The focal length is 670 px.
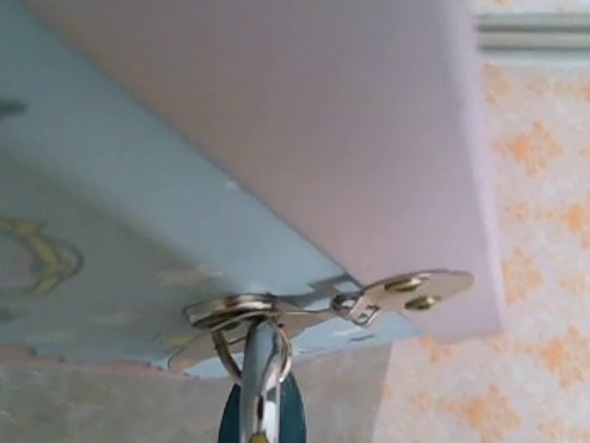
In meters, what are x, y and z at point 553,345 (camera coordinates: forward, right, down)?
(0.662, 0.252, 0.122)

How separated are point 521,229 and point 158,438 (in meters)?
0.55

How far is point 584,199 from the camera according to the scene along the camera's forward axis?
0.70 m

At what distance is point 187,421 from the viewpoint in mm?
262

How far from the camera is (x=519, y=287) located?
68.9 cm

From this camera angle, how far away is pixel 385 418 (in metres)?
0.68

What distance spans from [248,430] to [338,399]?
414mm

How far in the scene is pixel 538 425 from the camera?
64.0 cm

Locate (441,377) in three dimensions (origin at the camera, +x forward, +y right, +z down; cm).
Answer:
(68.0, 14.9, 15.9)

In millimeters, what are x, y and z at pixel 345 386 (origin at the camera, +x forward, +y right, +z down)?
(491, 37, 122)

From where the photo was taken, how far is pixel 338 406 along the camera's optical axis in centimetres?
48.2

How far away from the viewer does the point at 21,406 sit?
0.17 meters

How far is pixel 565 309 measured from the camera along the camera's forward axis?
670 mm

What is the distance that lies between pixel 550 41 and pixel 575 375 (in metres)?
0.35

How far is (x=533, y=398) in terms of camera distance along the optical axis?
2.131 ft

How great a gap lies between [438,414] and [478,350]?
77 mm
